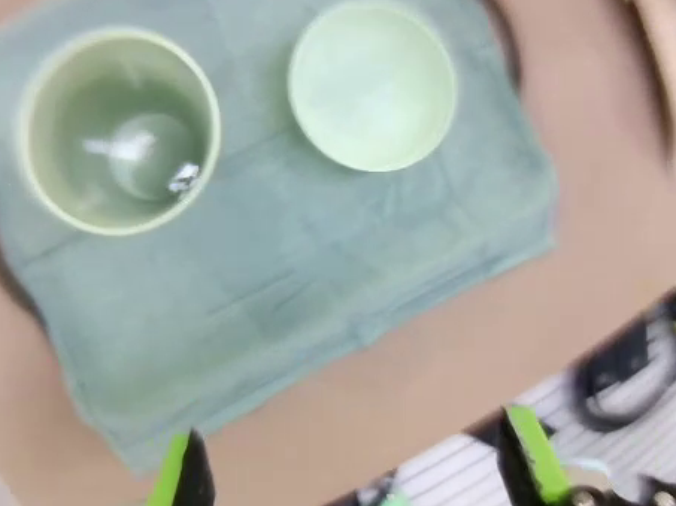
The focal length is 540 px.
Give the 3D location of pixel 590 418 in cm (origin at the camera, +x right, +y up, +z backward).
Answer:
(34.3, -22.6, -66.2)

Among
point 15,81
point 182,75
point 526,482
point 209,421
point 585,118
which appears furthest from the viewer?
point 585,118

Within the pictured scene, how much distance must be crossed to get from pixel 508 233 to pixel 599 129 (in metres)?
0.139

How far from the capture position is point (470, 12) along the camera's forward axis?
39.2cm

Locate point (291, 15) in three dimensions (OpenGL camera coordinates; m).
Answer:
(-0.033, 0.173, -0.369)

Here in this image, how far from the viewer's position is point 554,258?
456 millimetres

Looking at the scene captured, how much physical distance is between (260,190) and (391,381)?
0.185 m

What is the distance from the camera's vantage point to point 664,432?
0.724m

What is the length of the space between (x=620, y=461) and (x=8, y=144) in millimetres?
853

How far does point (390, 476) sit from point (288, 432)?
22.3cm

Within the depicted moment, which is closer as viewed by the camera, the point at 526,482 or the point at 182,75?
the point at 526,482

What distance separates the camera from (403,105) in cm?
34.9

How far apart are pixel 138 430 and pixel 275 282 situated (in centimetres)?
15.8

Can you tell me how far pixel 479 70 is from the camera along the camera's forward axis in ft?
1.325

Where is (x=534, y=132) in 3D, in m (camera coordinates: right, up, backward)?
(0.169, 0.102, -0.436)

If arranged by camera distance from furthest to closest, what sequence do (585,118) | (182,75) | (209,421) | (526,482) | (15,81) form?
(585,118), (209,421), (15,81), (182,75), (526,482)

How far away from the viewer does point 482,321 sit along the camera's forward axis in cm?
44.6

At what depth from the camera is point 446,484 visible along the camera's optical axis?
0.623m

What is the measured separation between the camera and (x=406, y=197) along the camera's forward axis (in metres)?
0.404

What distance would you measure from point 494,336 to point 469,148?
0.161m

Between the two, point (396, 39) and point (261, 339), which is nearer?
point (396, 39)

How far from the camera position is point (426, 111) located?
1.149ft

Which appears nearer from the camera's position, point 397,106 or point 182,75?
point 182,75
